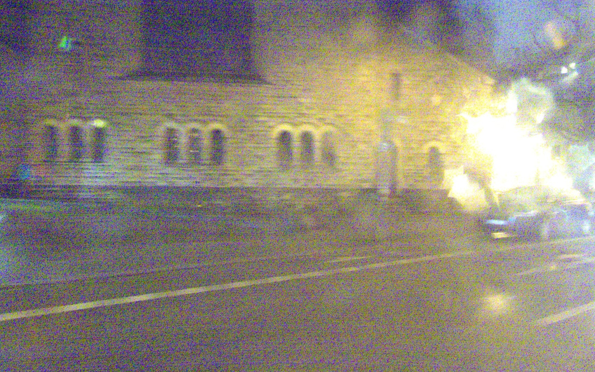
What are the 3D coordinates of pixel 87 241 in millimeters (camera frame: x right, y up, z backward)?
(-4814, -1222, -7727)

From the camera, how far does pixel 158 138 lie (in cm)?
1549

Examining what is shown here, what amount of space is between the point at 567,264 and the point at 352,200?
8.52 m

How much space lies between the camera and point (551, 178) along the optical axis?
45695 mm

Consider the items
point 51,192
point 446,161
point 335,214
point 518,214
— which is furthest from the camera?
point 446,161

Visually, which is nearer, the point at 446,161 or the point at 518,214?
the point at 518,214

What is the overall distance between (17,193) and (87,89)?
17.3ft

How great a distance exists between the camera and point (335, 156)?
53.5 ft

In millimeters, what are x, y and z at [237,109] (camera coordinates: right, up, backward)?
(-2834, 3465, -15698)

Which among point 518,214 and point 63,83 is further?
point 63,83

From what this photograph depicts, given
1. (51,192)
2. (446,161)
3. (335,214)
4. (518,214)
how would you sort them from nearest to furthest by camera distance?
(518,214), (335,214), (51,192), (446,161)

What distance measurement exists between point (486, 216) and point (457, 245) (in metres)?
2.57

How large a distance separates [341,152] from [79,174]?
1211 cm

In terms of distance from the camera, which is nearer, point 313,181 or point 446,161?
point 313,181

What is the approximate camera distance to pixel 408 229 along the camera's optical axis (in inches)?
415

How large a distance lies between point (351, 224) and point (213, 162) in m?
7.52

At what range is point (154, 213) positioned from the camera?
40.6 feet

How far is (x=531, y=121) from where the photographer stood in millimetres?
47826

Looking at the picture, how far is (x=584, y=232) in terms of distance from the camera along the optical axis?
10978mm

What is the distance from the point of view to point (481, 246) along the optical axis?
8.25m

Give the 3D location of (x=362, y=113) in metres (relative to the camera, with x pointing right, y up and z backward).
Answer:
(3.14, 3.40, -16.17)

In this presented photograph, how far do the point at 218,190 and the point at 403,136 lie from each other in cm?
976

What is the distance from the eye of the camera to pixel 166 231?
9335 mm
